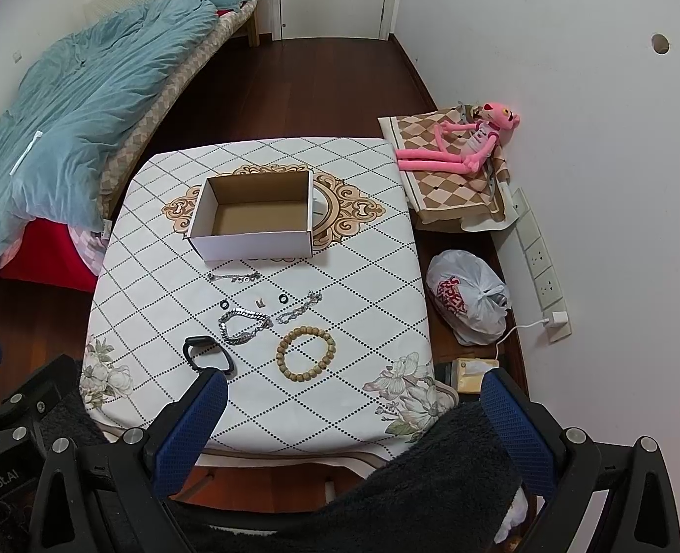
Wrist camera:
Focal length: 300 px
Q: Which is closest to the camera between the point at column 264, row 431 and the point at column 243, row 277?
A: The point at column 264, row 431.
Q: The point at column 388, row 244 is how far from the camera in cm? A rough figure will do. Don't use digits.
A: Forty-seven centimetres.
Q: For this image, determine the depth of the point at column 318, row 164. (Unit: cm) A rough figure will do. Don't use digits.
A: Fifty-five centimetres.
Q: Please report the distance between the lens and the point at column 331, row 260. (Unit: cm) A rough figure will do. Don't use digits.
A: Forty-six centimetres.
Q: Camera-to-point at column 573, row 418 range in cm? A rough figure will do. Don't use digits.
A: Fifty centimetres.
Q: distance the point at column 573, row 418 and the point at column 243, row 277
(Unit: cm) A rough figure will do. Don't use digits.
A: Seventy-seven centimetres.
Q: How far away from the viewer does the point at column 373, row 97 sit in cm? A rough figure will do. Don't use digits.
A: One hundred forty-three centimetres.
